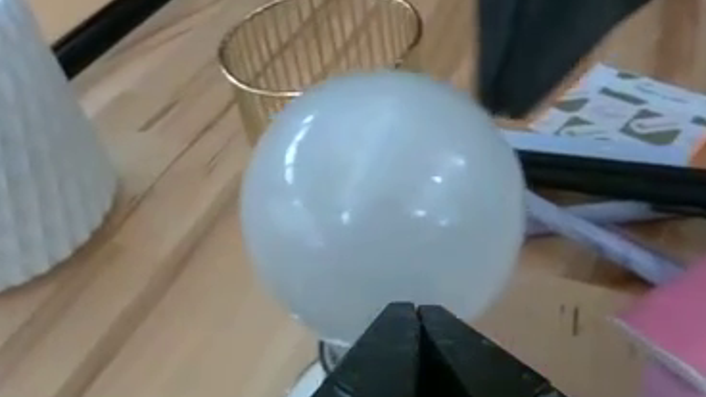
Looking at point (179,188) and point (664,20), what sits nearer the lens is point (179,188).
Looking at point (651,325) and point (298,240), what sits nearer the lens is point (298,240).
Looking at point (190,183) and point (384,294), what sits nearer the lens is point (384,294).
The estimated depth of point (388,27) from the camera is 0.25 meters.
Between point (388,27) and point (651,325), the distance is 0.15 meters.
